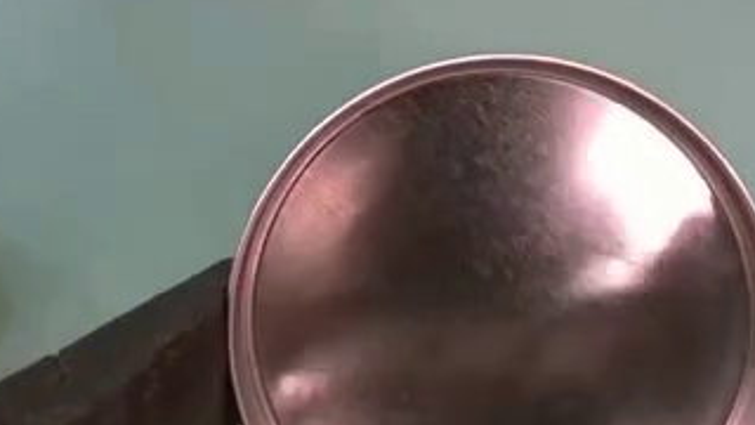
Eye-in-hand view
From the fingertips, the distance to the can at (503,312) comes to 13 mm.
